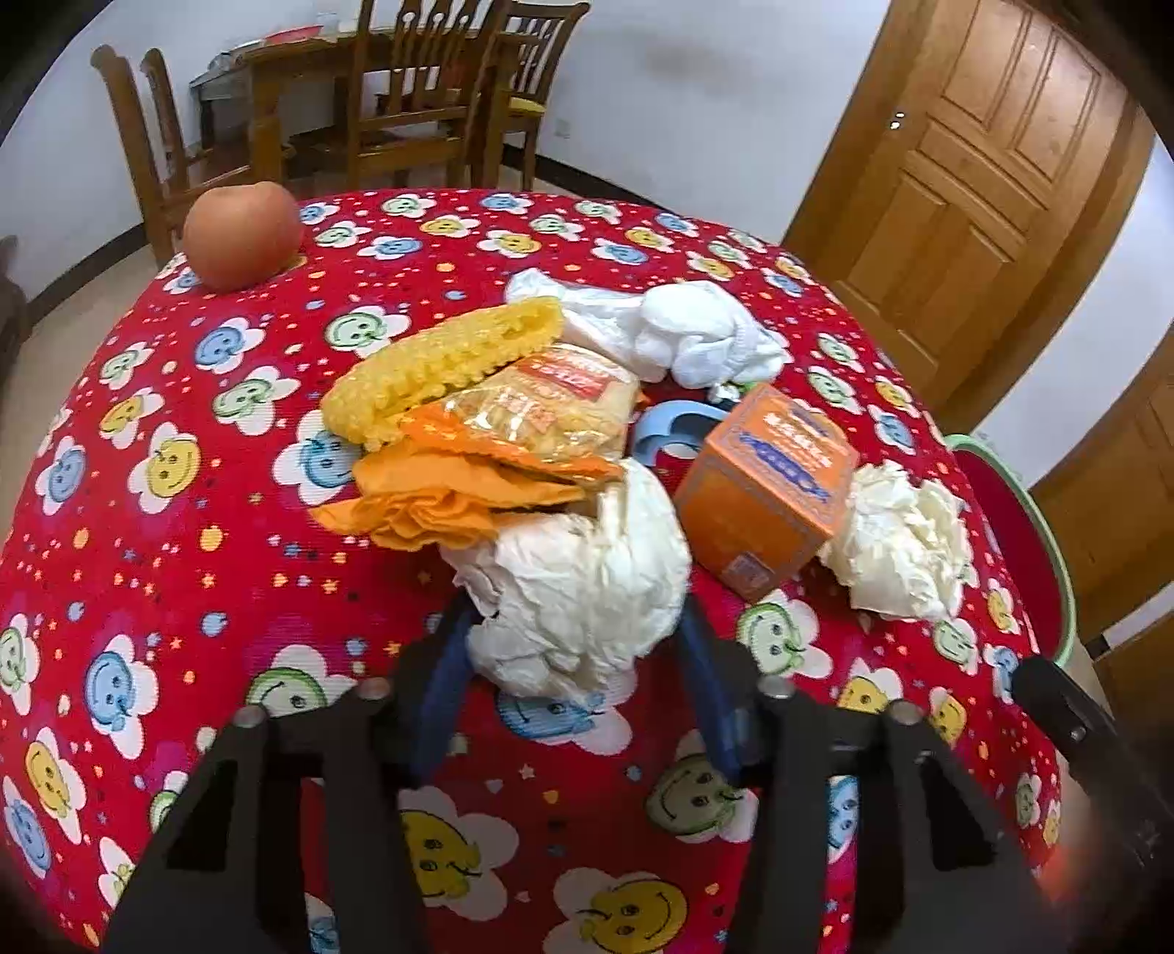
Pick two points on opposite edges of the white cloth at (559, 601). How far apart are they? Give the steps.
True size: about 5.5 cm
Edges: (468, 645), (685, 541)
Size in the image = sqrt((685 - 468)^2 + (645 - 541)^2) = 241 px
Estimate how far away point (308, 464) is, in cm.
13.4
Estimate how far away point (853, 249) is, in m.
1.323
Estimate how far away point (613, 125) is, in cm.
142.7
